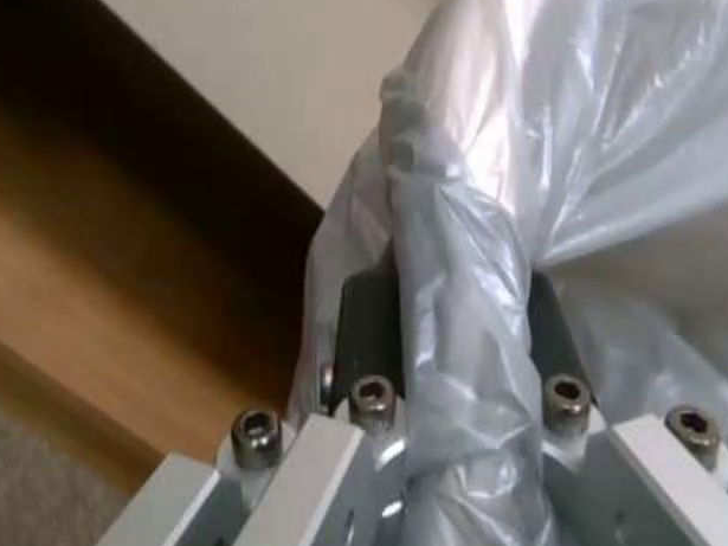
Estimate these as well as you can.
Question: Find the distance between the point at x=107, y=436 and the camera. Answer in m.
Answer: Approximately 0.419 m.

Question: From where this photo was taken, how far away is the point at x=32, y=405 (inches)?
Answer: Its depth is about 16.4 in.

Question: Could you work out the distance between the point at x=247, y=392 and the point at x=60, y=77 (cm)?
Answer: About 28.1 cm.

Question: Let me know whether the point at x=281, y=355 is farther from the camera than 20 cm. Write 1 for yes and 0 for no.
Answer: 1

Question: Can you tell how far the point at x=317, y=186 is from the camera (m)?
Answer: It's roughly 0.315 m from the lens.

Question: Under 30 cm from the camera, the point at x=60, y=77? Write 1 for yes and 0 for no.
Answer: 0

